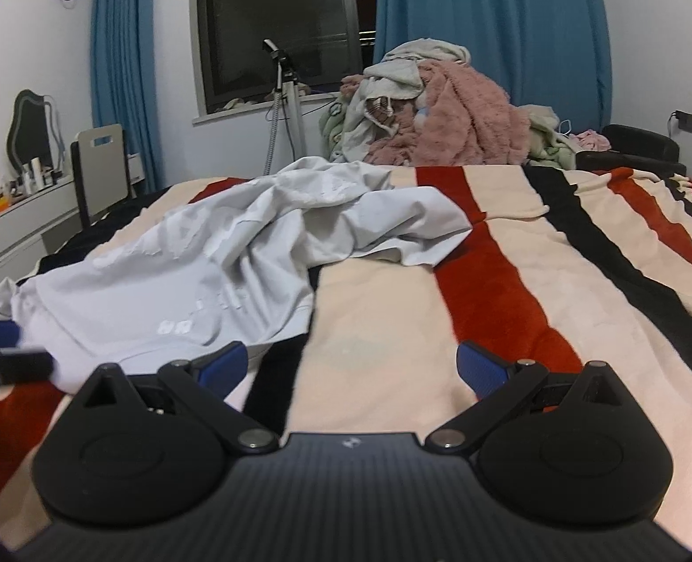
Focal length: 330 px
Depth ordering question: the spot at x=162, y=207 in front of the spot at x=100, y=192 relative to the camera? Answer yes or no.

yes

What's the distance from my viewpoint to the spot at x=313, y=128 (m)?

1.455

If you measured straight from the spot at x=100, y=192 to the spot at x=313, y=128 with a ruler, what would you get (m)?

1.035

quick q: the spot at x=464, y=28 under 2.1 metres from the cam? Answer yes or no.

yes

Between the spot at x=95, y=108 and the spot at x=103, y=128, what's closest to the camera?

spot at x=103, y=128

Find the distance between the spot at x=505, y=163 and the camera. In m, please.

0.974

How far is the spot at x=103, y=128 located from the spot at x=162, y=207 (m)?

0.961

